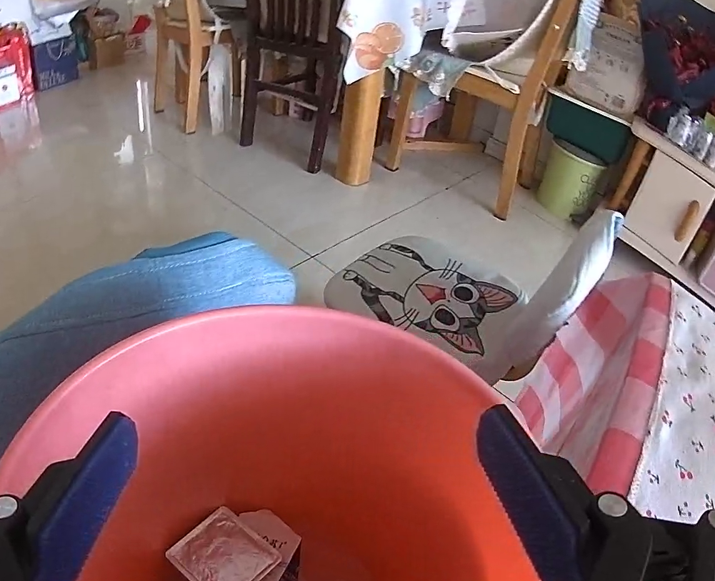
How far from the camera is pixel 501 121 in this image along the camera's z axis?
1.66m

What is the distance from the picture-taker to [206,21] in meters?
1.28

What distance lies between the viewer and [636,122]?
1.08 meters

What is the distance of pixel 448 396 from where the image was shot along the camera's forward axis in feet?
0.60

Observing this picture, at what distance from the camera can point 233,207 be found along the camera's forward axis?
1184mm

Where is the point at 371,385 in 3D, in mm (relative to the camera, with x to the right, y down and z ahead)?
(7, 44, 202)

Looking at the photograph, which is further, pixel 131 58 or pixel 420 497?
pixel 131 58

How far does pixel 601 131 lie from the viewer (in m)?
1.21

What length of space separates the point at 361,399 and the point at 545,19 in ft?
3.88

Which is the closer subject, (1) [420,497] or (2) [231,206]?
(1) [420,497]

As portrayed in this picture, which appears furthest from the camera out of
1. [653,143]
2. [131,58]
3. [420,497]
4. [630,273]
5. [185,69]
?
[131,58]

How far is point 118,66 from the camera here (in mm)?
2343

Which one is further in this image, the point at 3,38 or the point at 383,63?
the point at 3,38

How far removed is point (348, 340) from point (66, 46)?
2903 mm

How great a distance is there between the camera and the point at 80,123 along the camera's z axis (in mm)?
1575

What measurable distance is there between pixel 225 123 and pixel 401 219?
2.915ft

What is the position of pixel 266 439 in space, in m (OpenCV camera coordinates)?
(-0.049, 0.082, 0.228)

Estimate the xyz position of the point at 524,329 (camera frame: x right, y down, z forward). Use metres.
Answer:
(0.148, 0.034, 0.367)

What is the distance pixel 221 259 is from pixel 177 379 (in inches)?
4.69

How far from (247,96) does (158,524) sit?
1428 mm

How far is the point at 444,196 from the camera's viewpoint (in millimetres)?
1398

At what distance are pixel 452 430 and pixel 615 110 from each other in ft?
4.69

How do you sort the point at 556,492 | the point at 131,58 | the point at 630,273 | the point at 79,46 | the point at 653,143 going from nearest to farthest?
the point at 556,492, the point at 653,143, the point at 630,273, the point at 79,46, the point at 131,58
